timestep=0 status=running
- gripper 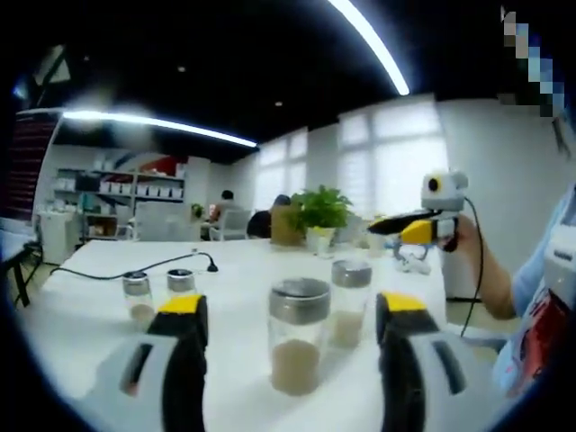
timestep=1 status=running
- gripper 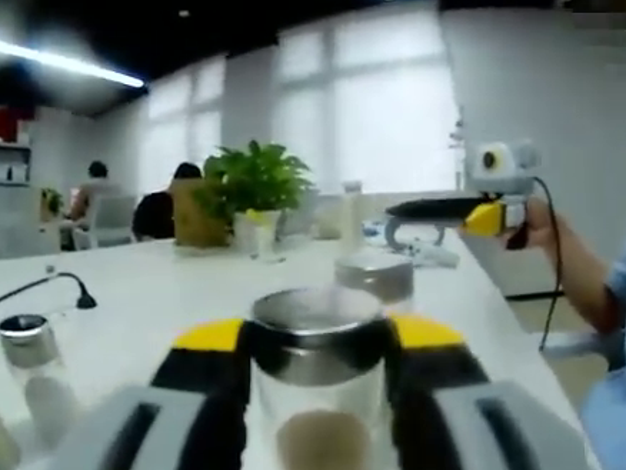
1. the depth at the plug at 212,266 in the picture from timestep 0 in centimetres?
53.1 cm
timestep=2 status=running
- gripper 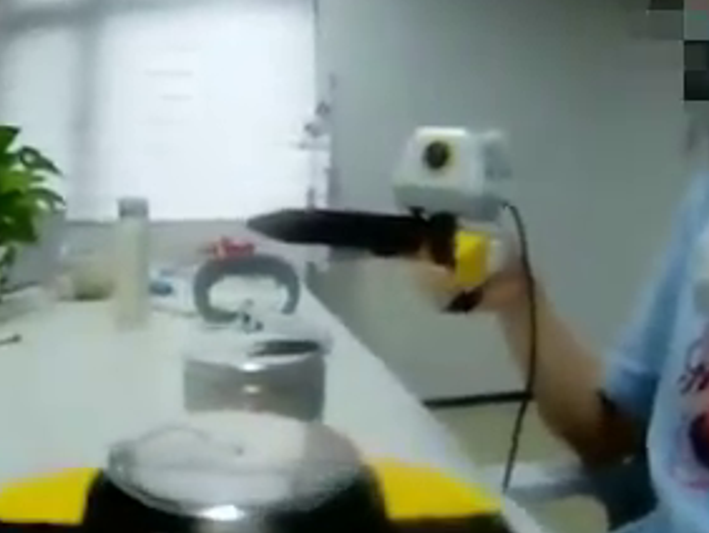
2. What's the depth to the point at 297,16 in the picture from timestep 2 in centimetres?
240.1 cm
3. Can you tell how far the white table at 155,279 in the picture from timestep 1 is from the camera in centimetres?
59.8 cm
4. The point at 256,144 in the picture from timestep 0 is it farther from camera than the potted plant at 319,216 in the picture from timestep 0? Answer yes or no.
yes
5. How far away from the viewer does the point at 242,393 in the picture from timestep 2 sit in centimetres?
17.9 cm
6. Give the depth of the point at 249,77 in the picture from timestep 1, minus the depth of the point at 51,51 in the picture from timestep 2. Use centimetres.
65.4 cm
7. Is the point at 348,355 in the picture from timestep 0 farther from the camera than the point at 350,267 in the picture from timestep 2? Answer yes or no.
no
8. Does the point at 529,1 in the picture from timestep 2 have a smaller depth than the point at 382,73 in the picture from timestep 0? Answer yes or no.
no
